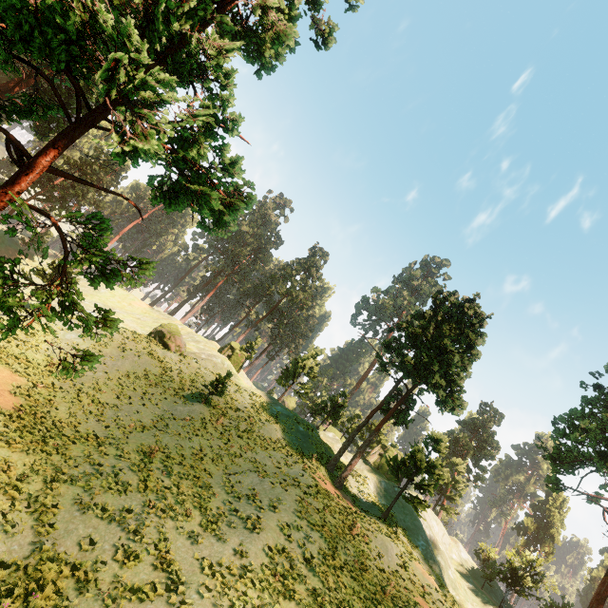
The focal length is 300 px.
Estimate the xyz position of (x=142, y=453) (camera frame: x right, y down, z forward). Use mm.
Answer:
(-9532, 8806, 17891)

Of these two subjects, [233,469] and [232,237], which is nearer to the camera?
[233,469]

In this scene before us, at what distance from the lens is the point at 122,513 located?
516 inches

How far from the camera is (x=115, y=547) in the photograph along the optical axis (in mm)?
11758

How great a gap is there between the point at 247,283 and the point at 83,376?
47587 millimetres

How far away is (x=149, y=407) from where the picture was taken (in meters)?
23.8

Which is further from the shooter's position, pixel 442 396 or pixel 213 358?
pixel 213 358

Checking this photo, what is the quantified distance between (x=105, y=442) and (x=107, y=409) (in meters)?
4.83

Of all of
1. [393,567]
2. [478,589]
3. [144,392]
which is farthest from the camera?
[478,589]

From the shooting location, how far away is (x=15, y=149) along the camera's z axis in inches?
305

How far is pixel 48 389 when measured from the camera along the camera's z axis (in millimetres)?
20016

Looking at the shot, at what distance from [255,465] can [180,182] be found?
20563 millimetres

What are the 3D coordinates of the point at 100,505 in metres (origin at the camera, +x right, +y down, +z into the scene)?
(-8.58, 8.50, 12.80)

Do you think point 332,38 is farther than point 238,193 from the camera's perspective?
Yes

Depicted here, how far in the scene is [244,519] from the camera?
1599 cm

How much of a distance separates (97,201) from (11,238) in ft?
49.9

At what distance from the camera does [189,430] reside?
2264cm

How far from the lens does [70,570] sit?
34.3 feet

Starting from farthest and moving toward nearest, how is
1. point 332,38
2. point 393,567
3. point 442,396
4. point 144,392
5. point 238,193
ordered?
point 442,396, point 144,392, point 393,567, point 332,38, point 238,193

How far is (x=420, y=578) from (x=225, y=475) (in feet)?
50.5

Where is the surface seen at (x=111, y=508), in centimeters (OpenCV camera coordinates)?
(-826, 879, 1305)

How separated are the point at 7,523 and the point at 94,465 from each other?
4.42 m

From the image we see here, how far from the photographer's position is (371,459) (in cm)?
3981
